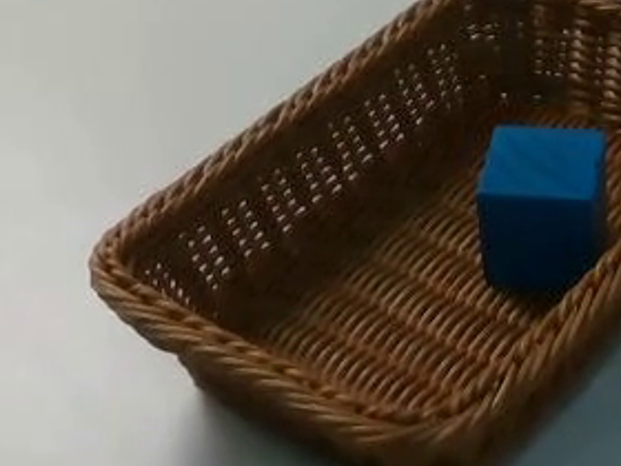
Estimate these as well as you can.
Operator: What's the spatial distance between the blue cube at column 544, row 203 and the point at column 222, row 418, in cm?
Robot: Approximately 16 centimeters.
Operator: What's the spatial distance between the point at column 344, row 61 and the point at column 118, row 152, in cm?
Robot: Approximately 15 centimeters.
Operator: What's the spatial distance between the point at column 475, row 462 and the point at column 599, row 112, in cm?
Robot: Approximately 24 centimeters.
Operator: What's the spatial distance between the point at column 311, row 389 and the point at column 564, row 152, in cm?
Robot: Approximately 17 centimeters.
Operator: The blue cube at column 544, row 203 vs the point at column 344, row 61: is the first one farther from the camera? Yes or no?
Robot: No.
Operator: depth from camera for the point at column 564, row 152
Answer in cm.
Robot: Approximately 58 centimeters.
